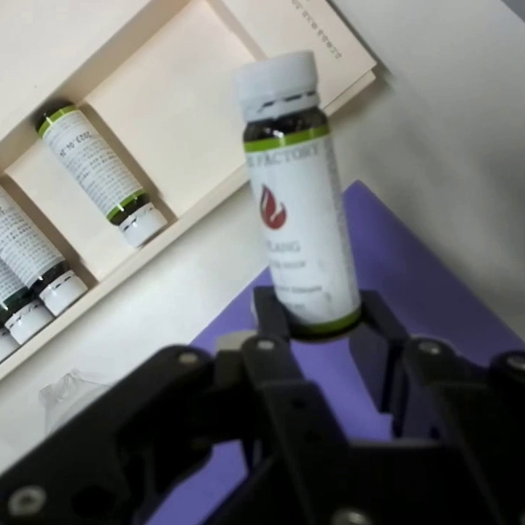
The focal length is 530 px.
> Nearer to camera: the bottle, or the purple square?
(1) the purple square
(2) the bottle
2
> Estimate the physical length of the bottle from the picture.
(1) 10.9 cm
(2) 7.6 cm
2
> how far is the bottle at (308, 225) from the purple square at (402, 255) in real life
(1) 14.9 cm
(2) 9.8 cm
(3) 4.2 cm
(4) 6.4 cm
1
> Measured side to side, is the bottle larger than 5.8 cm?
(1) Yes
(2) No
2
